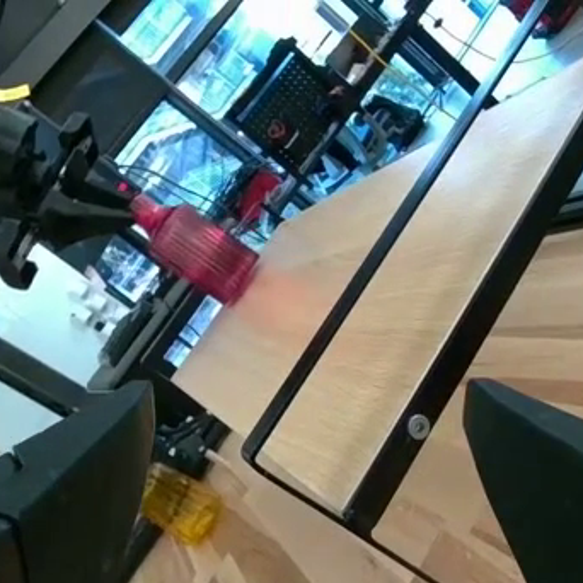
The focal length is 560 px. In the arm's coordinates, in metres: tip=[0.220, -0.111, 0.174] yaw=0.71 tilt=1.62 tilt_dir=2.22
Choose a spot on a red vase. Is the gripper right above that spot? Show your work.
Red vase: at (200, 253)
Going straight down, the gripper lands: right of the picture
Offset right in the picture ≈ -0.075 m
Offset up in the picture ≈ 0.397 m
Picture right, in the arm's axes = (cos(yaw), sin(yaw)) = (cos(0.71), sin(0.71)) = (0.758, 0.652)
Picture up, in the arm's axes = (-sin(yaw), cos(yaw)) = (-0.652, 0.758)
Move = offset right × picture right + offset up × picture up = -0.075 × (0.758, 0.652) + 0.397 × (-0.652, 0.758) = (-0.316, 0.252) m
Target = tip + move = (0.220, -0.111) + (-0.316, 0.252) = (-0.096, 0.141) m
Length of the move = √((-0.316)² + 0.252²) = 0.404 m
Lined up (within 0.02 m)? 0.404 ≥ 0.02, so no
